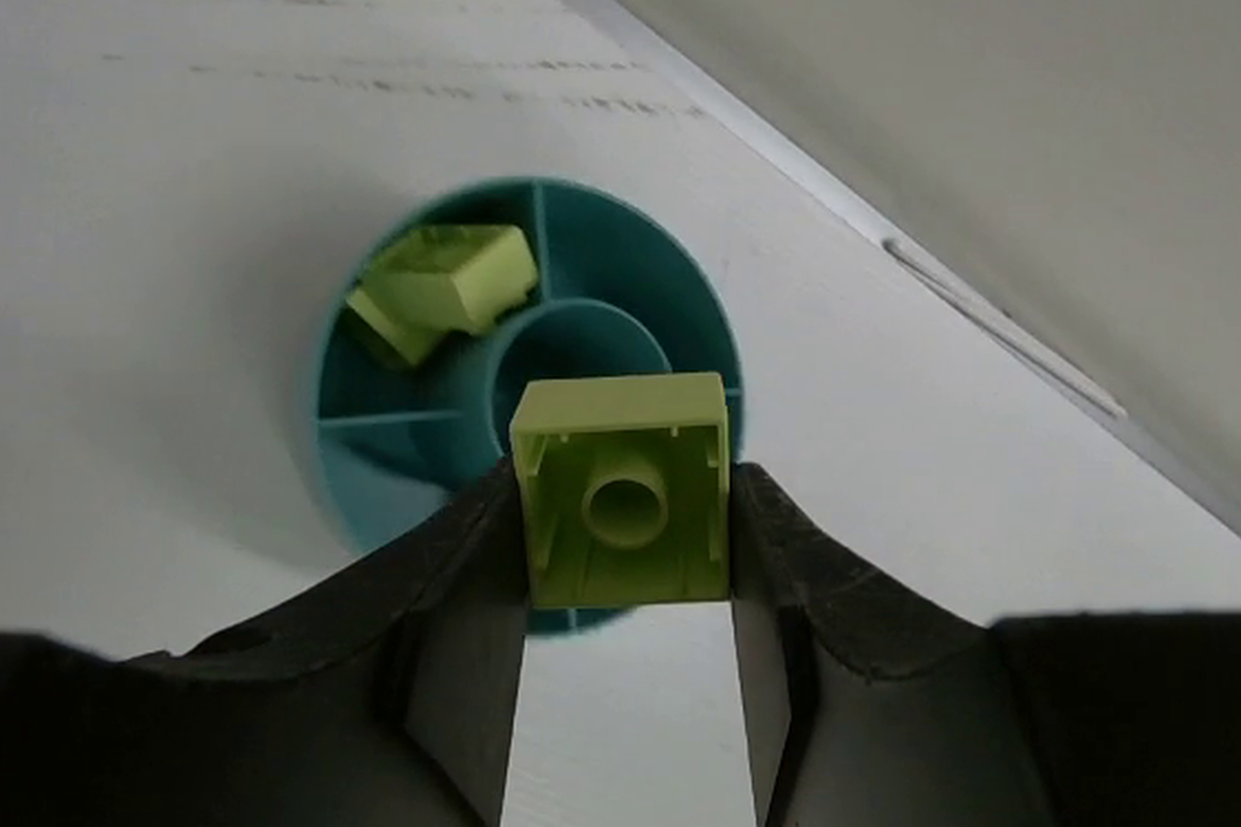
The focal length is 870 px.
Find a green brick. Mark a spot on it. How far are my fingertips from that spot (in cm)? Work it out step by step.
Where the fingertips would meet: at (627, 477), depth ≈ 14.9 cm
Green brick: at (618, 457), depth ≈ 13.1 cm
Forward = object depth - fingertip depth = 13.1 - 14.9 = -1.8 cm
Right of the fingertips ≈ -0.1 cm
Down from the fingertips ≈ -0.5 cm
Distance = sqrt(forward^2 + right^2 + down^2) = sqrt((-1.8)^2 + (-0.1)^2 + (-0.5)^2) = 1.9 cm
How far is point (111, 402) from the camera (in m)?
0.297
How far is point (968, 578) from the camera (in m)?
0.501
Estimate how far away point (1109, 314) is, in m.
0.512
